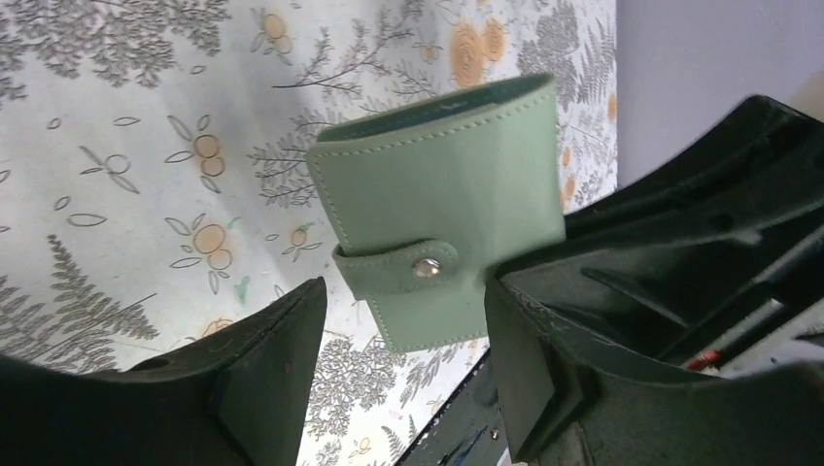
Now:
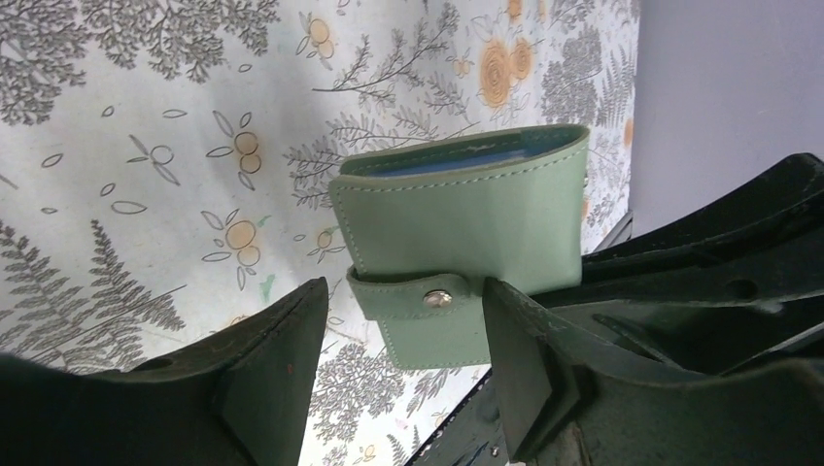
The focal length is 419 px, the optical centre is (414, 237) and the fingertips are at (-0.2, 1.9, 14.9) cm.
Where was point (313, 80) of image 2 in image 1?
[272, 77]
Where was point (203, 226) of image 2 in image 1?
[169, 233]
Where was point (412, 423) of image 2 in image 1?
[407, 413]
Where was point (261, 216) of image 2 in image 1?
[230, 219]
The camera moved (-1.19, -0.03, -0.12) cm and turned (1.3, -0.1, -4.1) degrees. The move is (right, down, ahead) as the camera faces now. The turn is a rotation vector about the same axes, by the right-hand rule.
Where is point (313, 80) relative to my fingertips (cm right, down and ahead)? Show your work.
Match in image 1: (272, 77)
Lens distortion: small
Corrected for the turn = (272, 77) rotated by (-1.3, 0.1, 4.1) degrees = (285, 78)
Disparity in x = 285 − 313 = -28 px
Pixels from centre = 285 − 414 = -129 px
Depth = (focal length × move right − pixels from centre × move ahead) / disparity = (419 × (-1.19) − (-129) × (-0.12)) / (-28) = (-498.61 − 15.48) / (-28) = -514.09 / (-28) = 18.4 cm
Right of the camera = (x − centre x) × depth / focal length = (313 − 414) × 18.4 / 419 = -4.4 cm
Down from the camera = (y − centre y) × depth / focal length = (80 − 237) × 18.4 / 419 = -6.9 cm
Offset = (right, down, depth) − fingertips = (-4.4, -6.9, 18.4) − (-0.2, 1.9, 14.9) = (-4.2, -8.8, 3.5) cm
Between the fingers? no
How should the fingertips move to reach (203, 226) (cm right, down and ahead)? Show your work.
Match in image 1: (169, 233)
Lens distortion: small
Corrected for the turn = (169, 233) rotated by (-1.3, 0.1, 4.1) degrees = (171, 225)
Disparity in x = 171 − 203 = -32 px
Pixels from centre = 171 − 414 = -243 px
Depth = (focal length × move right − pixels from centre × move ahead) / disparity = (419 × (-1.19) − (-243) × (-0.12)) / (-32) = (-498.61 − 29.16) / (-32) = -527.77 / (-32) = 16.5 cm
Right of the camera = (x − centre x) × depth / focal length = (203 − 414) × 16.5 / 419 = -8.3 cm
Down from the camera = (y − centre y) × depth / focal length = (226 − 237) × 16.5 / 419 = -0.4 cm
Offset = (right, down, depth) − fingertips = (-8.3, -0.4, 16.5) − (-0.2, 1.9, 14.9) = (-8.1, -2.3, 1.6) cm
Between the fingers? no
